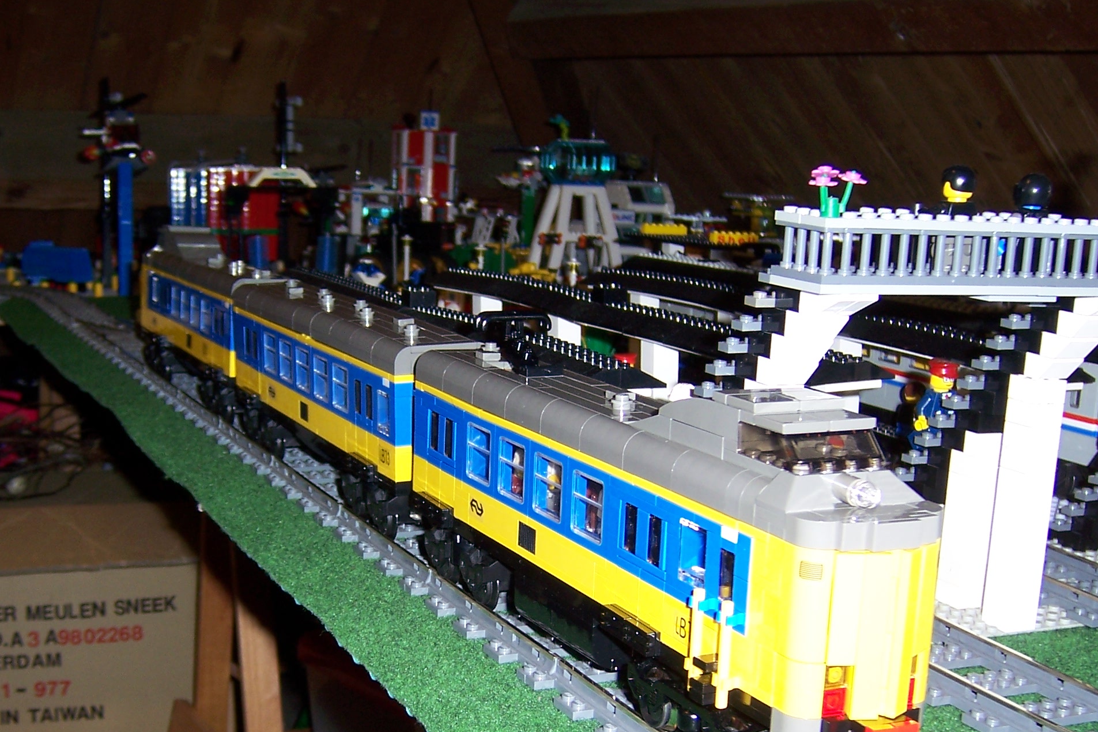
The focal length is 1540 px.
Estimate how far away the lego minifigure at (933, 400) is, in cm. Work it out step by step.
Edge pixels: (945, 359), (920, 432)
Physical size ~ 3.4 cm
Apparent size = sqrt((945 - 920)**2 + (432 - 359)**2) = 77 px
Distance = focal length * physical size / apparent size = 1540 * 3.4 / 77 = 68.0 cm
